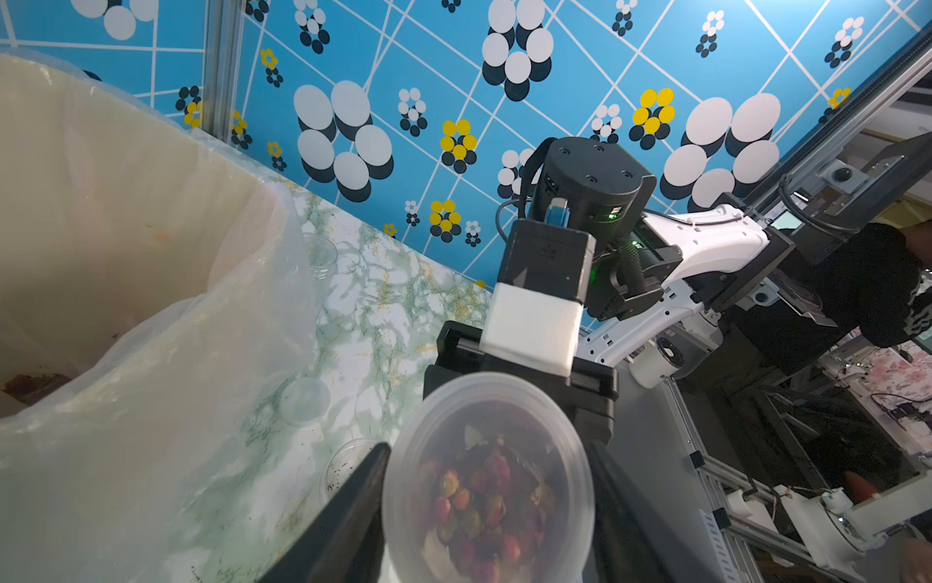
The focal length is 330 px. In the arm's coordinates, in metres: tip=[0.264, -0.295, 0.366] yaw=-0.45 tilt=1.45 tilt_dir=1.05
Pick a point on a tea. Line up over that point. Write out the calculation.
Tea: at (478, 505)
Going straight down, the gripper lands at: (481, 458)
Offset right in the image ≈ -0.004 m
Offset up in the image ≈ -0.013 m
Image right, in the arm's axes = (cos(yaw), sin(yaw)) = (cos(-0.45), sin(-0.45)) = (0.900, -0.435)
Image up, in the arm's axes = (-sin(yaw), cos(yaw)) = (0.435, 0.900)
Move = offset right * image right + offset up * image up = -0.004 * (0.900, -0.435) + (-0.013) * (0.435, 0.900) = (-0.009, -0.010) m
New position = tip + move = (0.264, -0.295) + (-0.009, -0.010) = (0.255, -0.305) m
Distance to move = sqrt((-0.009)^2 + (-0.010)^2) = 0.013 m
Lined up to begin with (within 0.02 m)? 0.013 < 0.02, so yes
